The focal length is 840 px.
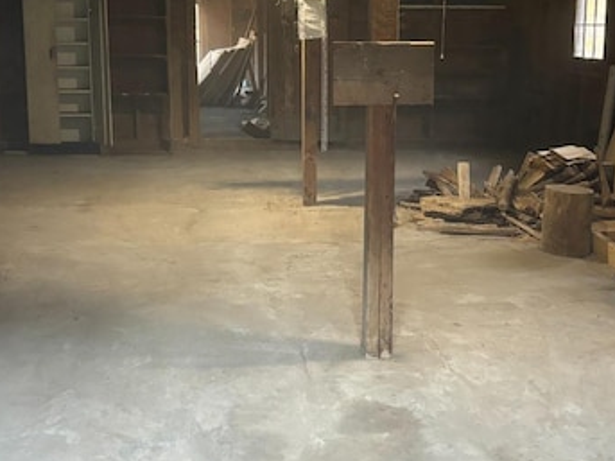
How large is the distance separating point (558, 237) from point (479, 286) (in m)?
0.96

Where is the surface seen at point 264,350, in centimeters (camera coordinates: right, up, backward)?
(-20, -56, -402)

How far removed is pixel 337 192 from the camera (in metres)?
7.56

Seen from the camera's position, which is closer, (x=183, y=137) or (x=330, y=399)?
(x=330, y=399)

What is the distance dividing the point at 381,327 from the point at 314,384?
1.51 ft

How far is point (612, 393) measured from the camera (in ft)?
11.6

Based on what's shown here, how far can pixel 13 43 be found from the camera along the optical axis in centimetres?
966

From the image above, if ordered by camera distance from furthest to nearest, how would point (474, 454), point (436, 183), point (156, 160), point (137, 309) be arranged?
point (156, 160), point (436, 183), point (137, 309), point (474, 454)

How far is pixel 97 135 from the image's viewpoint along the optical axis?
9.61 meters

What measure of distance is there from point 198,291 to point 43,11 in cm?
562

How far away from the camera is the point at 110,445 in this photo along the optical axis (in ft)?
10.4

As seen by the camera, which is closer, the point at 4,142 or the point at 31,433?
the point at 31,433

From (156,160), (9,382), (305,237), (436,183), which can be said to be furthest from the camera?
(156,160)

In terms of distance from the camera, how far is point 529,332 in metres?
4.21

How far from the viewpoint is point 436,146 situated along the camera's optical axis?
10220mm

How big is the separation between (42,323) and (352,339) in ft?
5.17

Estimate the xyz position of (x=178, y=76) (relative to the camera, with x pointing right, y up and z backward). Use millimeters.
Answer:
(-1504, 1801, -9791)

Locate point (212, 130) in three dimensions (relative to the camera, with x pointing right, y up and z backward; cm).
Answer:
(-126, 133, -1116)

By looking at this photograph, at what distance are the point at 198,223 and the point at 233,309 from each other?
195 cm

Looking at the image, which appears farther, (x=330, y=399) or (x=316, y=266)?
(x=316, y=266)

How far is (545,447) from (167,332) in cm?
194

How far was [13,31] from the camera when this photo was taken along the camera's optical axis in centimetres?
962

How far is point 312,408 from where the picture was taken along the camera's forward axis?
3438 mm
